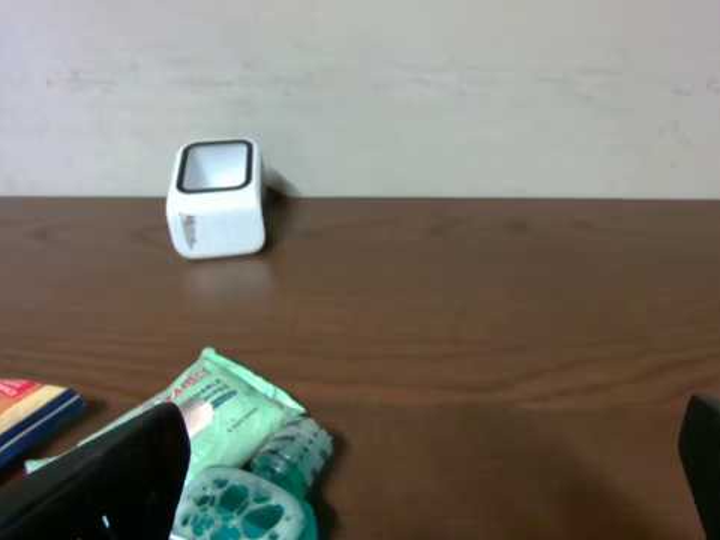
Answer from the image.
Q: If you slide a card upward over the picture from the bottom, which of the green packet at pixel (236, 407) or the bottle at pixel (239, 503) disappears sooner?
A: The bottle
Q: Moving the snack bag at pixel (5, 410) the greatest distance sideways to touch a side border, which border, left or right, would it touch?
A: Right
